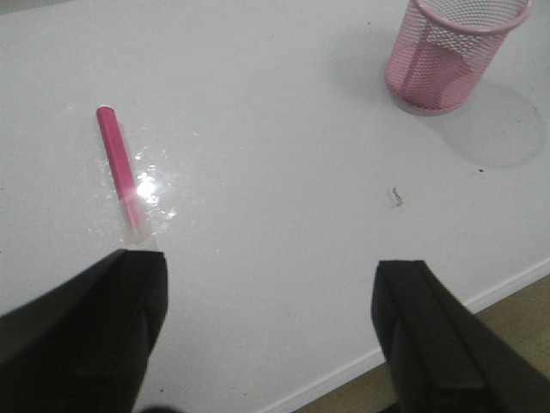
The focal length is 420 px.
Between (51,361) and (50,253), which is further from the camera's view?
(50,253)

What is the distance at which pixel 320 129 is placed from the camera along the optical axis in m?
0.37

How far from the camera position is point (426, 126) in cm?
37.3

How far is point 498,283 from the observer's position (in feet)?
1.02

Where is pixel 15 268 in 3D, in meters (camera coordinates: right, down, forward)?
(-0.195, 0.061, 0.319)

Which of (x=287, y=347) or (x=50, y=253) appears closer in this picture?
(x=287, y=347)

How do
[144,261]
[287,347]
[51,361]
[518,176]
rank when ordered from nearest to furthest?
1. [51,361]
2. [144,261]
3. [287,347]
4. [518,176]

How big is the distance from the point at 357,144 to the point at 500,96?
143 millimetres

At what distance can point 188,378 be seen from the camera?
28.5 cm

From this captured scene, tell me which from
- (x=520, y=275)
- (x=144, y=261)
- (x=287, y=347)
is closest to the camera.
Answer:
(x=144, y=261)

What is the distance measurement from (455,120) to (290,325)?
228mm

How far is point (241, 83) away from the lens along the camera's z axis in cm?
39.7

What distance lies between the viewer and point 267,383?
283 millimetres

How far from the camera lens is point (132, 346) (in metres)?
0.08

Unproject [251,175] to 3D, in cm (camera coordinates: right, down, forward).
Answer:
(-2.1, -1.0, 35.4)

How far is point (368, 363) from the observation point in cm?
28.8

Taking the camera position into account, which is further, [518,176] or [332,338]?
[518,176]

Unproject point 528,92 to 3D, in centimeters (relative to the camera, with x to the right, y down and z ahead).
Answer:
(23.2, -8.7, 38.9)

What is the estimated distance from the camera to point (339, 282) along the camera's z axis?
1.027ft

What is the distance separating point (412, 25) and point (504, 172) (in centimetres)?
14.3

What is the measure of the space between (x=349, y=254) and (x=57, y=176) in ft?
0.81

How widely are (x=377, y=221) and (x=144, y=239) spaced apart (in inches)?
7.21
